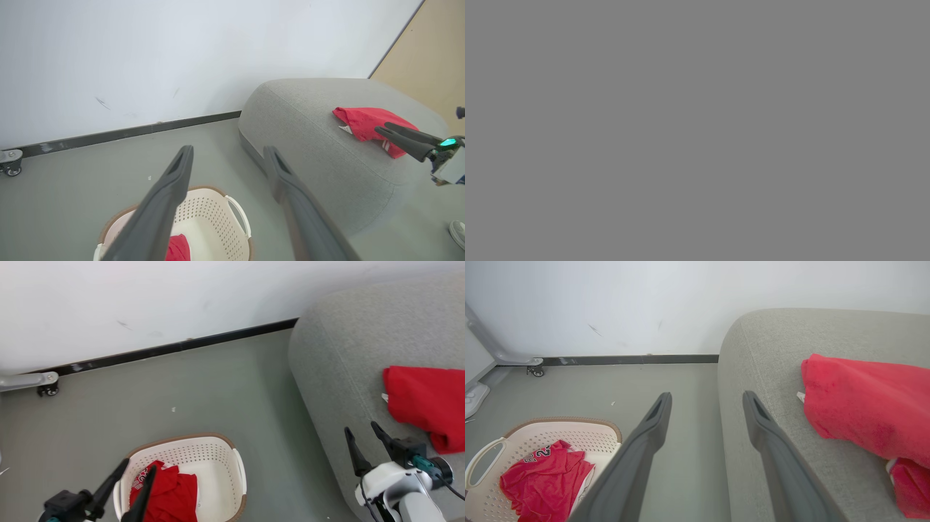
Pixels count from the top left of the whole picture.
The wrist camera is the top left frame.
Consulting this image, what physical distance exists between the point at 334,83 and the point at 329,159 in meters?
0.405

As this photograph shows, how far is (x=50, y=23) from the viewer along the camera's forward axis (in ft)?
1.344

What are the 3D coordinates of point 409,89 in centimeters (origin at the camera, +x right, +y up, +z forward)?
(130.7, 26.5, 126.8)

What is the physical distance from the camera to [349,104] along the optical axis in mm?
569

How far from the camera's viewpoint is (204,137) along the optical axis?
0.839 metres

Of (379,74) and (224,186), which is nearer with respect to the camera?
(224,186)

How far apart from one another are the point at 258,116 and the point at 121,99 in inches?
19.10

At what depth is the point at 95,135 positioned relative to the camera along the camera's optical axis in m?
0.654

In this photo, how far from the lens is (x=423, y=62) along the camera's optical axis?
1185 mm

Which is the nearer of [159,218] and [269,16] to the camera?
[159,218]

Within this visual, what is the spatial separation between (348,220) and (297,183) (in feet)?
1.631

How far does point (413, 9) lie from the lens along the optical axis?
1.185 metres

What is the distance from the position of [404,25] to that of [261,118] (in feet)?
5.167

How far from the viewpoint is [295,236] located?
2.65 inches

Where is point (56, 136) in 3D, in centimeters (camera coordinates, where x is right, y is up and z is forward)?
(-58.6, -3.9, 57.9)

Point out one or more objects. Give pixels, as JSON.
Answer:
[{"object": "white shoe", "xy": [458, 232]}]

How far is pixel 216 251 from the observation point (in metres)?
0.477

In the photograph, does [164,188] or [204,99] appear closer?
[164,188]
